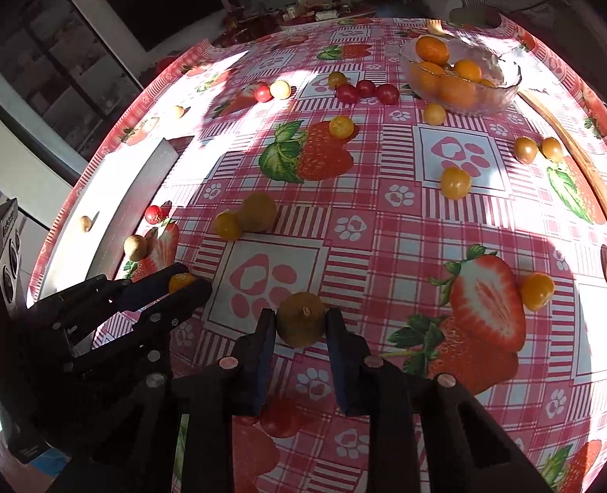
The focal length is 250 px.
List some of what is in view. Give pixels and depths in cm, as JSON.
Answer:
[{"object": "brown kiwi", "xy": [300, 325], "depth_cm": 11.2}]

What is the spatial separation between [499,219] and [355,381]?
0.134 metres

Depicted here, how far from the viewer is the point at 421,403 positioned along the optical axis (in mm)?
62

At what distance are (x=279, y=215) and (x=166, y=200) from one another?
0.461 feet

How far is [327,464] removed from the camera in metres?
0.090

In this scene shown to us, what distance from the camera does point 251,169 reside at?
0.665ft

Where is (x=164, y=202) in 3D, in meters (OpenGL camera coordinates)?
(-0.145, 0.047, -0.224)

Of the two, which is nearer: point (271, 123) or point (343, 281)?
point (343, 281)

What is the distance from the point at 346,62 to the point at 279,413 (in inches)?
14.79

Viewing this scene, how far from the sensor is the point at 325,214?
159mm

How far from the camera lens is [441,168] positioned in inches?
5.87

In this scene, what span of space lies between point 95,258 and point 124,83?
2.171 m

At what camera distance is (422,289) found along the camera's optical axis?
0.394ft

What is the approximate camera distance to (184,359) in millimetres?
141

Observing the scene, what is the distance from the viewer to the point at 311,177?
17.8 cm

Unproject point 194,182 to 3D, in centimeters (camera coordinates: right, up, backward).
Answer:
(-10.8, 6.5, -22.4)

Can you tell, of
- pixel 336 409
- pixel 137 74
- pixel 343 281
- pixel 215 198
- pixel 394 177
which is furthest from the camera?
pixel 137 74

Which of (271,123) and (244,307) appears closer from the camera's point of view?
(244,307)
